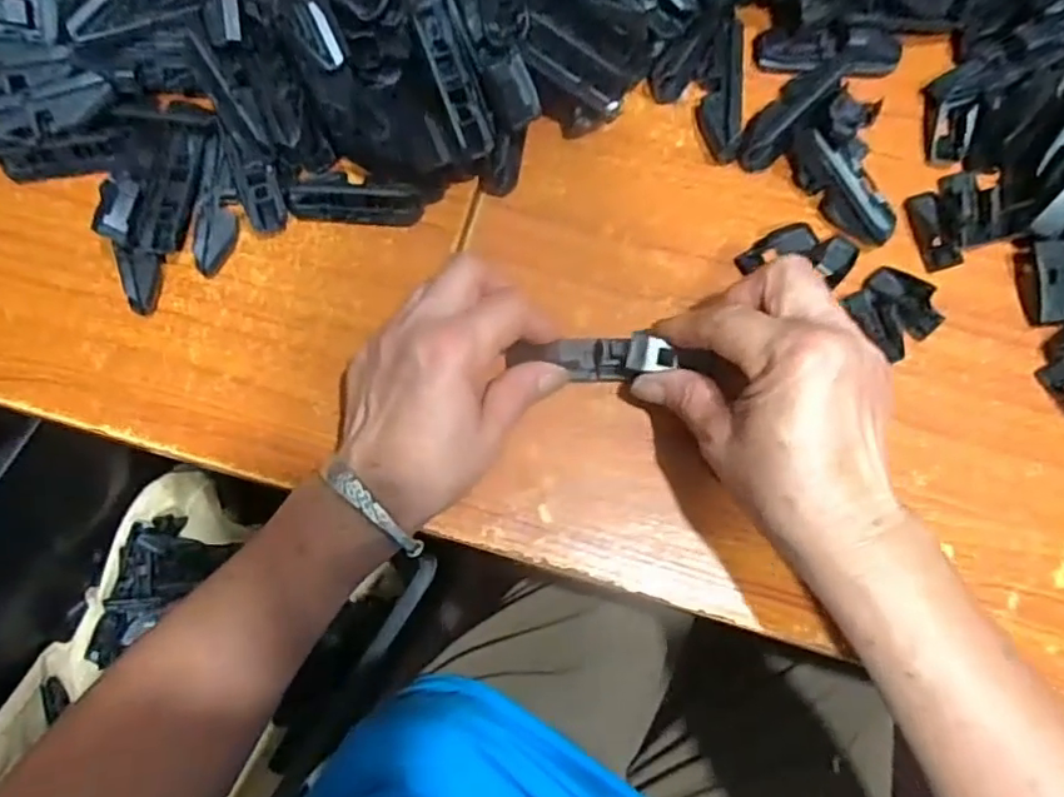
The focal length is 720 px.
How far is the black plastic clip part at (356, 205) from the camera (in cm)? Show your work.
Edges: (286, 200), (424, 209)
True size ≈ 7.4 cm
Apparent size = √((424 − 286)² + (209 − 200)²) = 138 px
Depth = focal length × true size ÷ apparent size = 720 × 7.4 ÷ 138 = 38.6 cm
